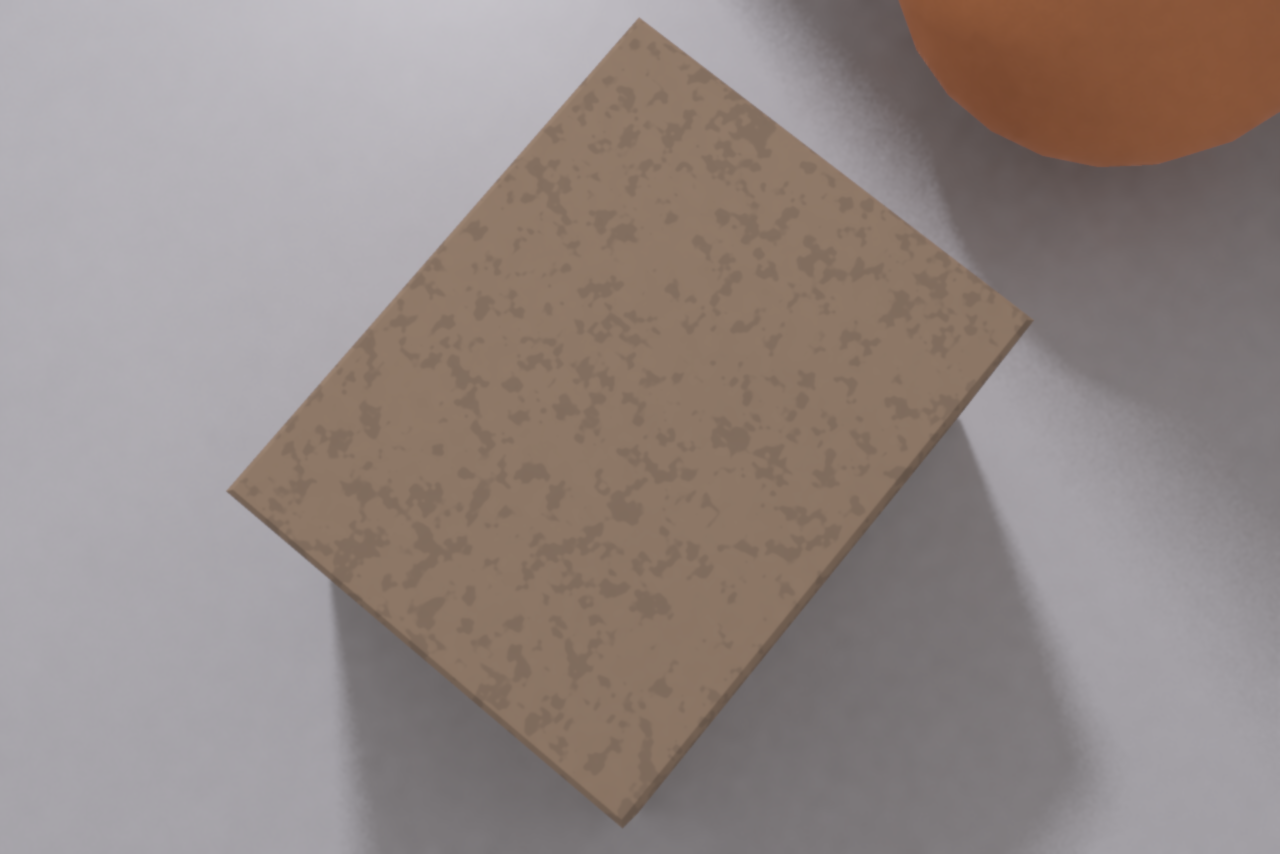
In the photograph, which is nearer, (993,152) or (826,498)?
(826,498)

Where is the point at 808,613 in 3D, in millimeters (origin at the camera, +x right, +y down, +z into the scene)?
(28, 31, 298)

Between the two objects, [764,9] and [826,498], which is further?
[764,9]

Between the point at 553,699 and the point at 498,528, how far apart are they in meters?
0.023

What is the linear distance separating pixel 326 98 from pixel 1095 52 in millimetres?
135

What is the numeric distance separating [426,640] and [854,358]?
0.220 feet

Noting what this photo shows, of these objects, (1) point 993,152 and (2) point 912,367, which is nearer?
(2) point 912,367

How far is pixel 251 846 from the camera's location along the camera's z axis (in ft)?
0.964

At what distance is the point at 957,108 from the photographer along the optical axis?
0.314m

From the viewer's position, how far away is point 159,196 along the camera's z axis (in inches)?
12.40

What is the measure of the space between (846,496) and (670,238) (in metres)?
0.042

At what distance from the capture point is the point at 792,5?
318 millimetres

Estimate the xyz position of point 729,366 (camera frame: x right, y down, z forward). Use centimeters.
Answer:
(1.2, -0.8, 23.7)

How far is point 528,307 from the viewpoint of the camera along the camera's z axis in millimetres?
239

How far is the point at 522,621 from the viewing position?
0.232 m

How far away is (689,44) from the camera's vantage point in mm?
318

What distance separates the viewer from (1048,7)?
0.841 ft

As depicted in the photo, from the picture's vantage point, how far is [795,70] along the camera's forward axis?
316mm

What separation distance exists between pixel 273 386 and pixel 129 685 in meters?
0.056

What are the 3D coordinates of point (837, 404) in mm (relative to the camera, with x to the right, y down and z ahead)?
(26, -3, 236)

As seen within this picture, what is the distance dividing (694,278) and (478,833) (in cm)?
10.7
